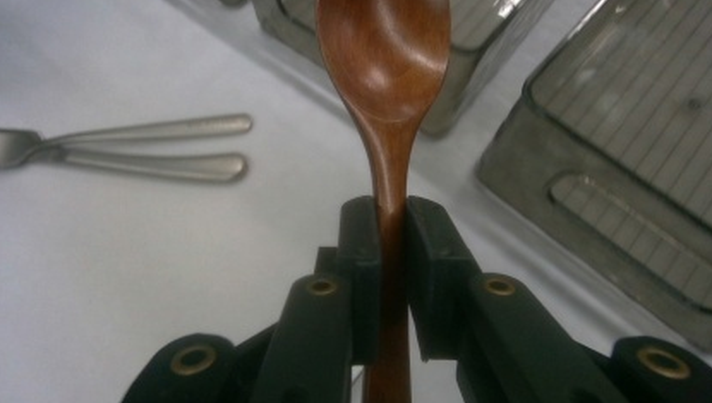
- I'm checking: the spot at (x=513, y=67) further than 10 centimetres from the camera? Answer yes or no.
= yes
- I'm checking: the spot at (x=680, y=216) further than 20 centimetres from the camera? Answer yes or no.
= no
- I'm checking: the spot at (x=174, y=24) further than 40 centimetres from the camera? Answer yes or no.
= no
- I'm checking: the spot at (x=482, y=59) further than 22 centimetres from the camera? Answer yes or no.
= no
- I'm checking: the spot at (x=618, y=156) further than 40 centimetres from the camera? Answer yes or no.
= no
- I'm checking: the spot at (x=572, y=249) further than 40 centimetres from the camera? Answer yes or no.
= no
